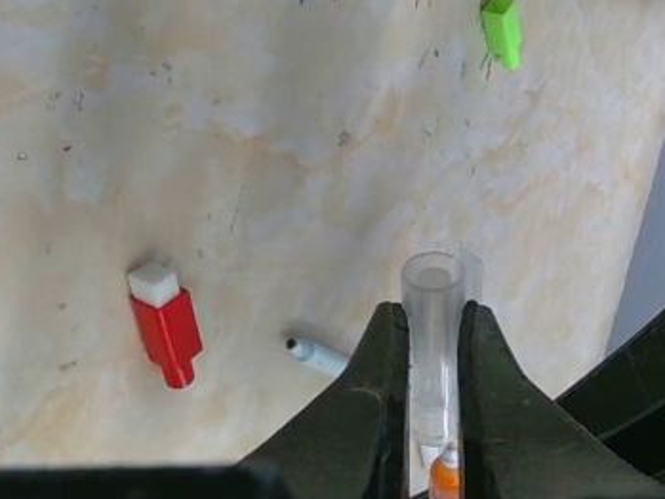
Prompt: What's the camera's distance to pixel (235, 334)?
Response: About 0.286 m

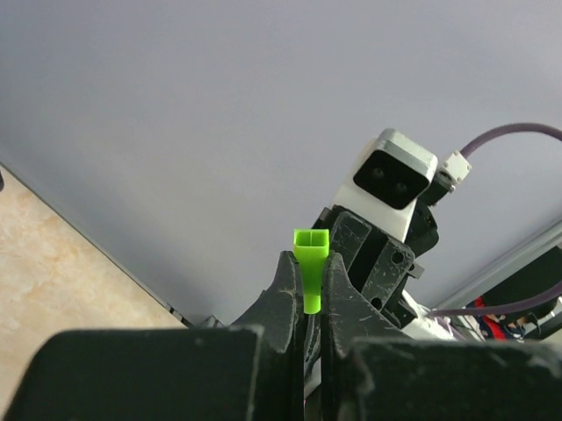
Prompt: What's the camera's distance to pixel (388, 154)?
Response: About 0.228 m

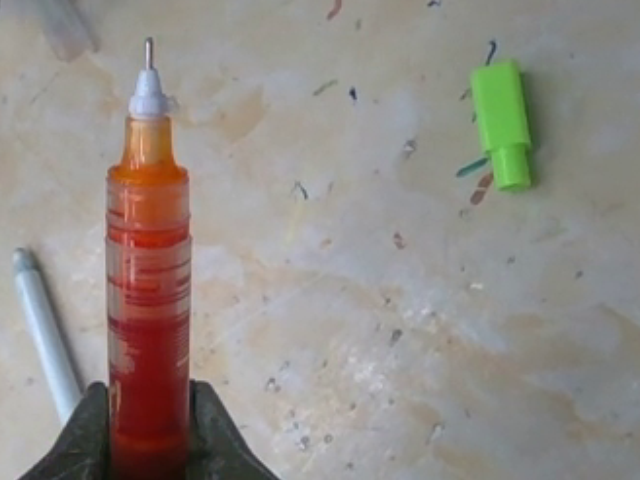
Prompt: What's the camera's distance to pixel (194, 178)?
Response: About 0.284 m

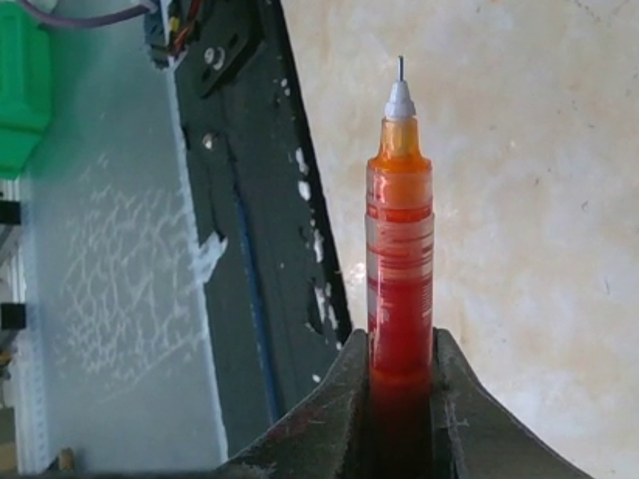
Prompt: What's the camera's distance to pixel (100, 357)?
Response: About 0.569 m

